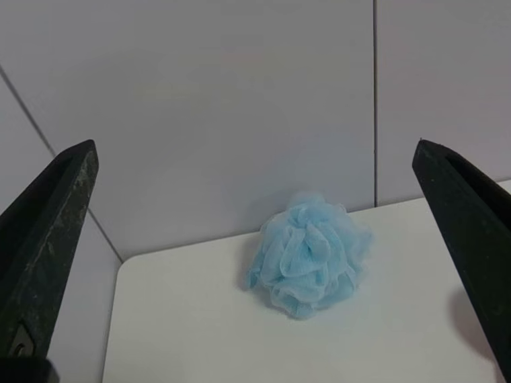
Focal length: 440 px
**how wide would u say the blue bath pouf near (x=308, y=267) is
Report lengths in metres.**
roughly 0.131 m

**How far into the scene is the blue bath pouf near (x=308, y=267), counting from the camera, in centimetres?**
roughly 48.9 cm

